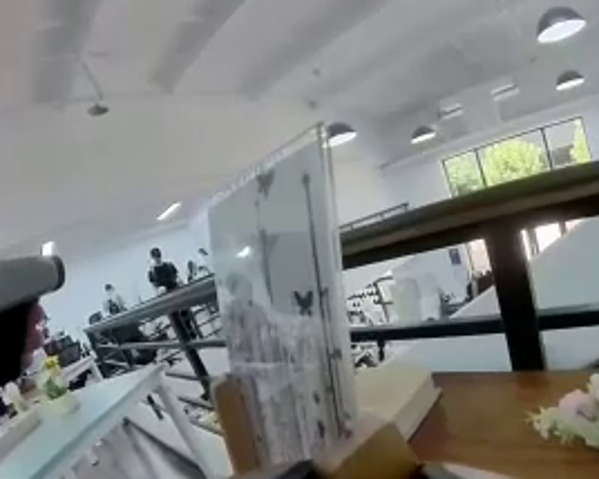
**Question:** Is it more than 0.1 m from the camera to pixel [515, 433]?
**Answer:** Yes

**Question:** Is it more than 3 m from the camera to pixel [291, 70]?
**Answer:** Yes

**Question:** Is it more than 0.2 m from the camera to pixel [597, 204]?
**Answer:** Yes

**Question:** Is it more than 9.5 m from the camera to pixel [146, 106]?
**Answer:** No

